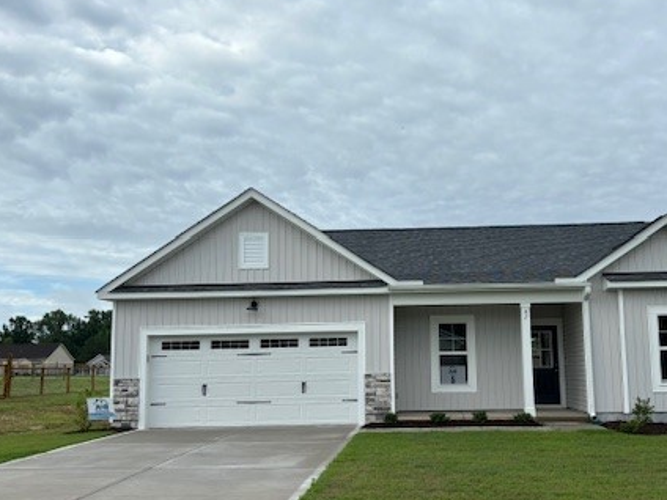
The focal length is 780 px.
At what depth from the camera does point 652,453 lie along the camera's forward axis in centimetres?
1225

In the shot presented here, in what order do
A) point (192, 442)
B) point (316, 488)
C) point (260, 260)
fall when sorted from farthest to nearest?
point (260, 260) → point (192, 442) → point (316, 488)

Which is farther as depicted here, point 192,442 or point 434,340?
point 434,340

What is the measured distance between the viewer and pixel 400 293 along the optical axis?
1792 centimetres

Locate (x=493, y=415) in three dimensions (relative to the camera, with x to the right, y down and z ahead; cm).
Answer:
(369, 385, 1775)

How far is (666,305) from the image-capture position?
55.2 ft

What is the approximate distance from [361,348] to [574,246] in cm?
677

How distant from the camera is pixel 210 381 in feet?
59.8

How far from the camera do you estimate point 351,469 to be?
35.8 ft

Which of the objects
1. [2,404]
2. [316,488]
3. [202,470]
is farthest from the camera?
[2,404]

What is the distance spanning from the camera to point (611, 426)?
15.9 meters

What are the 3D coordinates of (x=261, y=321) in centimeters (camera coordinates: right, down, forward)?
(-163, 165, 1807)

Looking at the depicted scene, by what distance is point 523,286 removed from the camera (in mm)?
17645

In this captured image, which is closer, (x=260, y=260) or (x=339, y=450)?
(x=339, y=450)

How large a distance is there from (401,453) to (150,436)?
21.5 feet

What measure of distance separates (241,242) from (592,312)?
8.27m

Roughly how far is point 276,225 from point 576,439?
8.46 meters

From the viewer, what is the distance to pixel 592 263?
60.7ft

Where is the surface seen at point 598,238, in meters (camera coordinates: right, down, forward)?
(7.28, -0.32, 20.93)

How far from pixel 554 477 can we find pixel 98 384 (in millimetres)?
35963

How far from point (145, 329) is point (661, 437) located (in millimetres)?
11399

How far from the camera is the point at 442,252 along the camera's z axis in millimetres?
20587

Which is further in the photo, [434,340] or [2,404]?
[2,404]
